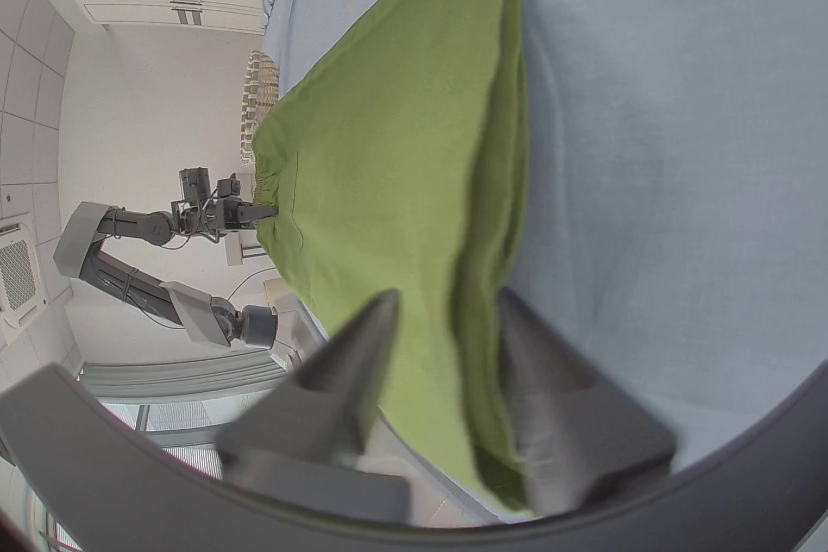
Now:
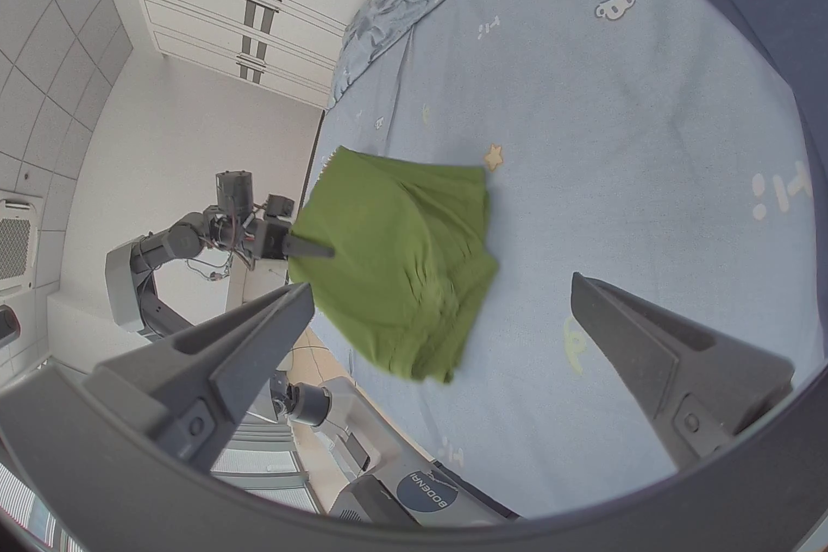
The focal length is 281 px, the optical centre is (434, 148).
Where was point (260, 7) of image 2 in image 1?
out of view
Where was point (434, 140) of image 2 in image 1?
[317, 0]
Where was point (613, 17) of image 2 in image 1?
out of view
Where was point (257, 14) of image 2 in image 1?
out of view
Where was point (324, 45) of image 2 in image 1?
out of view
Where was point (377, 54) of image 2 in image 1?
out of view
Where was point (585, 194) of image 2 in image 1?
out of view
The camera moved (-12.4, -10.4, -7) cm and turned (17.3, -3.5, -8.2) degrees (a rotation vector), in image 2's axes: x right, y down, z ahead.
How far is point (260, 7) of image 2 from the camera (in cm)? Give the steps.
In image 1: out of view, so can't triangulate
Depth by eye ~ 141.8 cm
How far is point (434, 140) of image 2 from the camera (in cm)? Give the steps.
In image 1: (317, 0)
Lens distortion: too large to triangulate
Depth by eye ~ 49.5 cm
